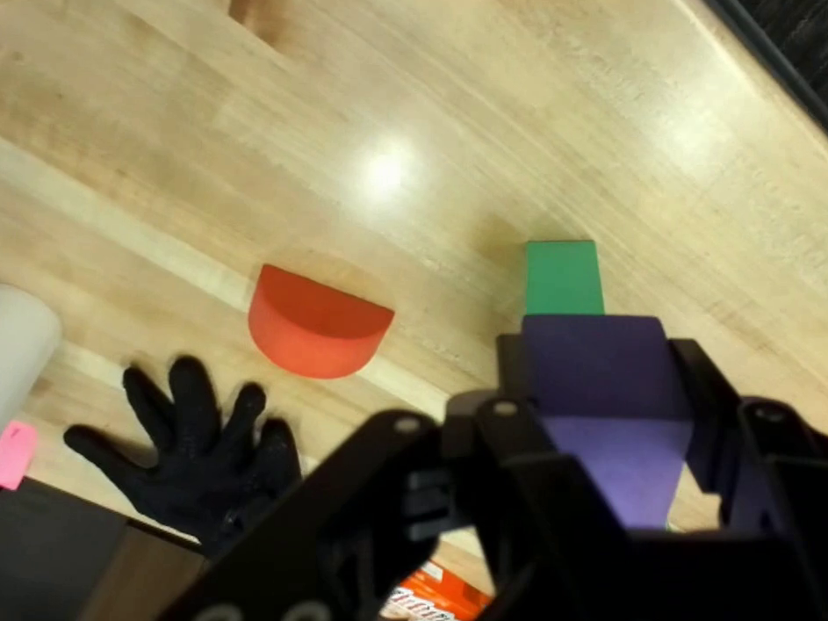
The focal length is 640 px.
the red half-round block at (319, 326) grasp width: 3 inches
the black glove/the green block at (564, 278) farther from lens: The black glove
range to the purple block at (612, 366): 6 inches
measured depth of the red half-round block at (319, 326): 14 inches
